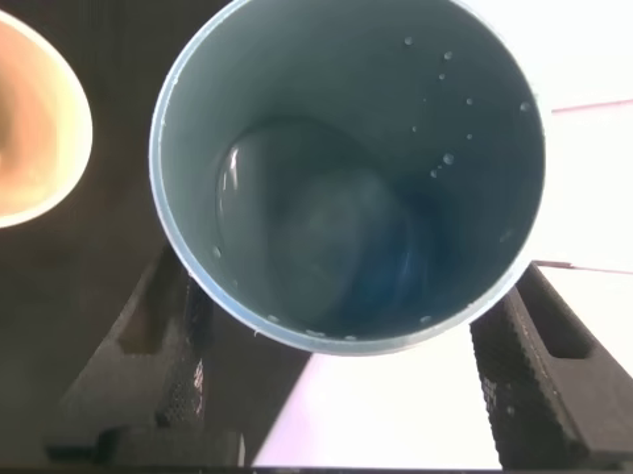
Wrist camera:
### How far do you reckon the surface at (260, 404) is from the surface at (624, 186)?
They're about 39.2 centimetres apart.

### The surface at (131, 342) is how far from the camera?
Looks like 7.9 centimetres.

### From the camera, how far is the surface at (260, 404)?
38.0 centimetres or so.

